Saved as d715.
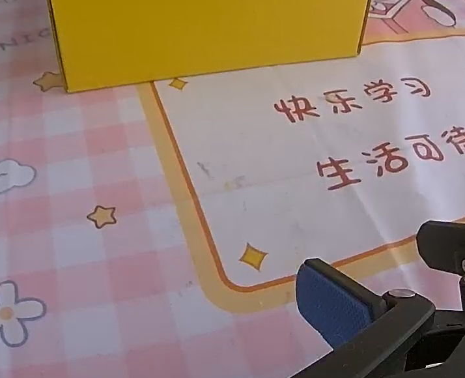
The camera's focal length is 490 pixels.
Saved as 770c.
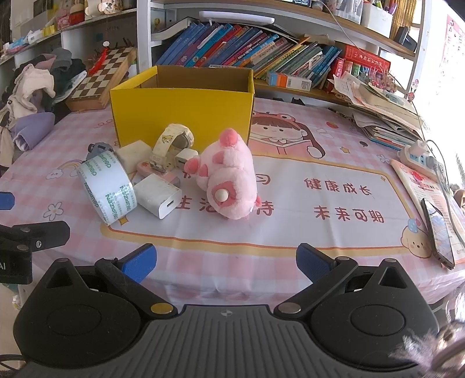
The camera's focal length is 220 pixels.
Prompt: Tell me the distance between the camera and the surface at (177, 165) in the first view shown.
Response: I'd estimate 11.4 inches.

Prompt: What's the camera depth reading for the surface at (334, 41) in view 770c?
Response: 24.3 inches.

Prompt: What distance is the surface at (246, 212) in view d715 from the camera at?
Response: Estimated at 10.6 inches.

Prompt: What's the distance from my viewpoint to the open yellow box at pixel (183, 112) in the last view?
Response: 12.5 inches from the camera.

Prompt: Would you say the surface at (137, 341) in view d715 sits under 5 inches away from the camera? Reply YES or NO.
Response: NO

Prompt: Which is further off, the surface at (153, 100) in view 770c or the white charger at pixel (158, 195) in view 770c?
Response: The surface at (153, 100) in view 770c is farther.

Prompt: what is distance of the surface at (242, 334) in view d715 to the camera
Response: 8.6 inches, roughly.

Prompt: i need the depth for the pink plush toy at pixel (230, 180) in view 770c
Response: Depth: 9.4 inches.

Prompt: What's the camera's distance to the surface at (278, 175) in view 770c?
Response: 13.6 inches.

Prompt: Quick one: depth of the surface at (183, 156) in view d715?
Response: The camera is 11.7 inches from the surface at (183, 156) in view d715.

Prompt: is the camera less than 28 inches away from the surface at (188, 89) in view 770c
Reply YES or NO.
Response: YES

